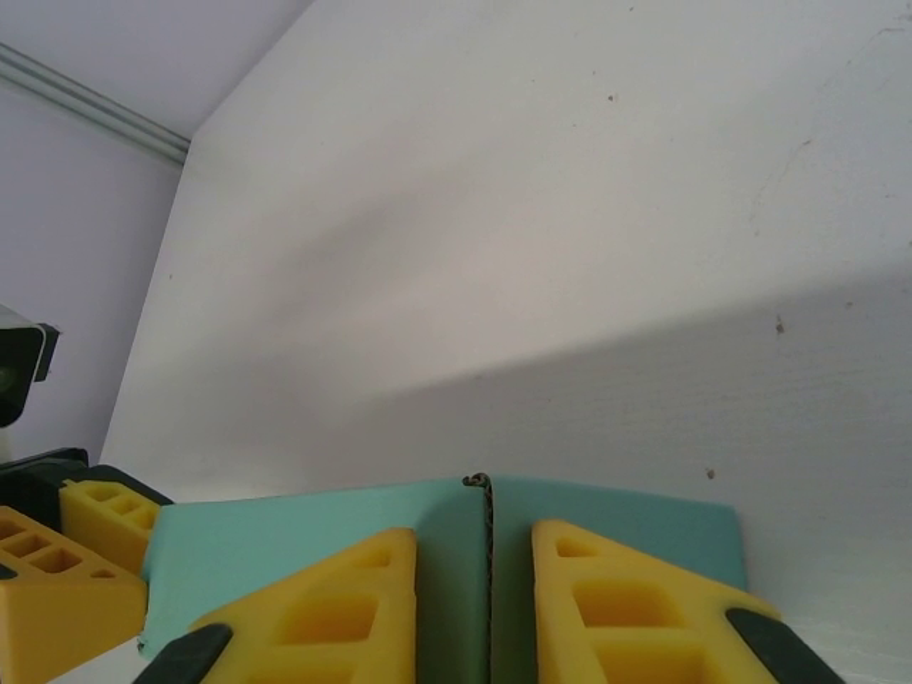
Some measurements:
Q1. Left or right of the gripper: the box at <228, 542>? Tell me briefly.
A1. It's left for the box at <228, 542>.

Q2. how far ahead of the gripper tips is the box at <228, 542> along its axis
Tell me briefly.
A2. Around 3.3 centimetres to go.

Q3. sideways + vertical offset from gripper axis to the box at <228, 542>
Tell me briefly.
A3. Go 5.8 centimetres to the left and 3.2 centimetres down.

